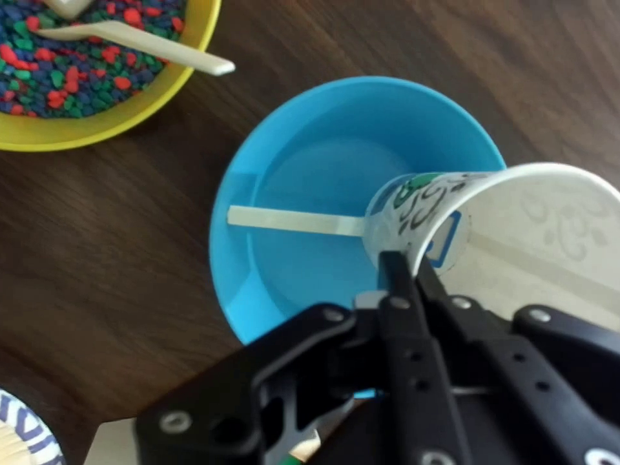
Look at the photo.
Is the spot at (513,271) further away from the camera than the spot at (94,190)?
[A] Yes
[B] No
[B]
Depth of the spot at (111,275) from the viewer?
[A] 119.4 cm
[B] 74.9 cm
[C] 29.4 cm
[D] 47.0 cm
[C]
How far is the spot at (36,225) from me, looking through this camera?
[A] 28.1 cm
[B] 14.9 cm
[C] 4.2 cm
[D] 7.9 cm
[A]
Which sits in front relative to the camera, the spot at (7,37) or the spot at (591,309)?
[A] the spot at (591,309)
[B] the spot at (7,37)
[A]
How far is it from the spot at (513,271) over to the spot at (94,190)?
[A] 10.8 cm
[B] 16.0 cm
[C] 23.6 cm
[C]
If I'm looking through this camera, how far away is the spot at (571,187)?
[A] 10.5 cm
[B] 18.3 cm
[B]
